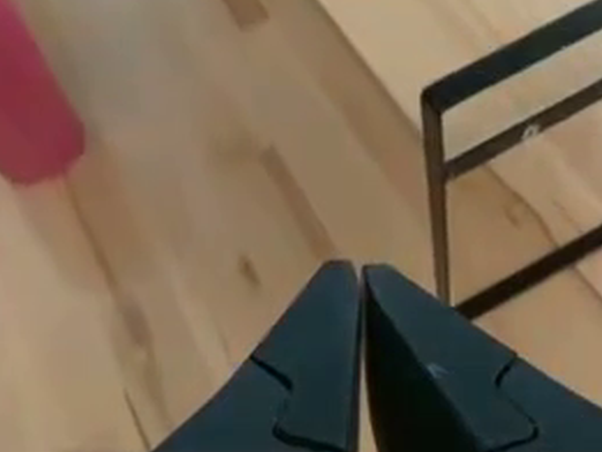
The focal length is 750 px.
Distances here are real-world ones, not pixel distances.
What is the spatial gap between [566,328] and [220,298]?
17.8 cm

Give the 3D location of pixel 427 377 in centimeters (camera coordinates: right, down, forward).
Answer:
(1.3, 1.5, 7.6)

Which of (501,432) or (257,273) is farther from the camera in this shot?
(257,273)

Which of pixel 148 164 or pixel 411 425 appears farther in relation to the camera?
pixel 148 164

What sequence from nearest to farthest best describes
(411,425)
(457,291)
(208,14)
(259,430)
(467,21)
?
1. (259,430)
2. (411,425)
3. (467,21)
4. (457,291)
5. (208,14)

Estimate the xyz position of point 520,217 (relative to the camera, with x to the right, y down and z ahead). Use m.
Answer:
(0.118, -0.005, 0.405)

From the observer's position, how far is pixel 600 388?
35.7 cm

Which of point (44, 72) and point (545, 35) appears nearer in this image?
point (545, 35)

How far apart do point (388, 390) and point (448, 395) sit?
0.020m

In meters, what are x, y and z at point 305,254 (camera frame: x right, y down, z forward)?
(0.003, 0.015, 0.416)

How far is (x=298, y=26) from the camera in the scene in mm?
499

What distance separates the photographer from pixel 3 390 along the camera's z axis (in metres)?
0.406

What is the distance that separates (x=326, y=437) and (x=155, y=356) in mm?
352

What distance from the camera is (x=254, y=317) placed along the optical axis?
403 millimetres

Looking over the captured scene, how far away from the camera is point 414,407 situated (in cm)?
8.1

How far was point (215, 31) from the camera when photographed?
0.510 m

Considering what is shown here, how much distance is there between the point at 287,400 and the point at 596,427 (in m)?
0.026

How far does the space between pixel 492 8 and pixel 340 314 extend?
0.227m

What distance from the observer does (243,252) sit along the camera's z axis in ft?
1.387

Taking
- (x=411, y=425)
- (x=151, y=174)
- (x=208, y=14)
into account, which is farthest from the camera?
(x=208, y=14)

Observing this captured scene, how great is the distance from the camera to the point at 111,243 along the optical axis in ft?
1.441

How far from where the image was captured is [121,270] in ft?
1.409

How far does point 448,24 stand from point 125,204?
0.243 m
